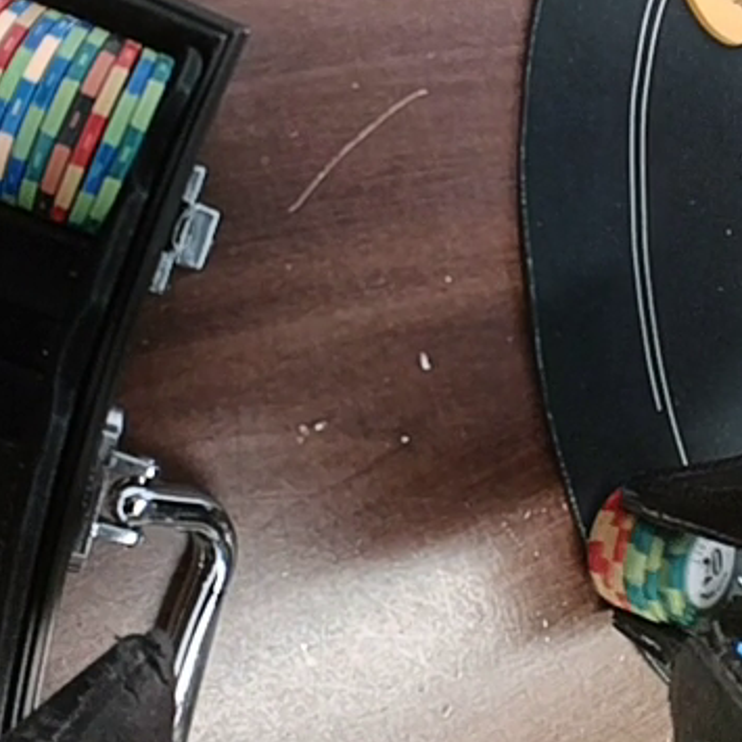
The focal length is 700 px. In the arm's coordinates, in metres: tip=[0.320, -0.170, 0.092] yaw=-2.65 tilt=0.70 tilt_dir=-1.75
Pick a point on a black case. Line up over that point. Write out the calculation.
Black case: pixel (9, 383)
Spot straight below the gripper: (272, 555)
Error right in the picture ≈ -0.063 m
Error up in the picture ≈ 0.043 m
Picture right, in the arm's axes = (cos(yaw), sin(yaw)) = (cos(-2.65), sin(-2.65)) = (-0.882, -0.472)
Picture up, in the arm's axes = (-sin(yaw), cos(yaw)) = (0.472, -0.882)
Move = error right × picture right + error up × picture up = -0.063 × (-0.882, -0.472) + 0.043 × (0.472, -0.882) = (0.076, -0.008) m
Target = tip + move = (0.320, -0.170) + (0.076, -0.008) = (0.396, -0.178) m
Distance to move = √(0.076² + (-0.008)²) = 0.076 m
Already lined up (within 0.02 m)? 0.076 ≥ 0.02, so no
